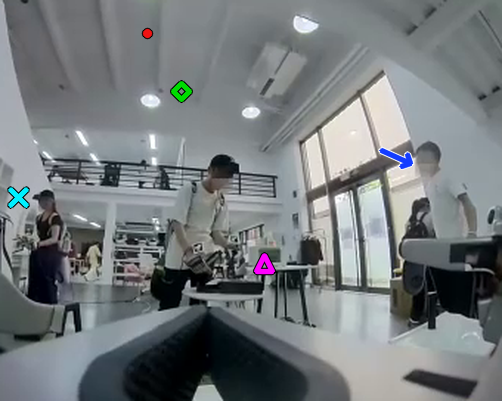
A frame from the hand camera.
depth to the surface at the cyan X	2.04 m.
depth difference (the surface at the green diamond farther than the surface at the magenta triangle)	3.10 m.
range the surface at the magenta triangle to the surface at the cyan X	3.46 m.
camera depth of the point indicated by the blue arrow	3.90 m.
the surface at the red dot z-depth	4.09 m.
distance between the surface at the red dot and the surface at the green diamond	1.87 m.
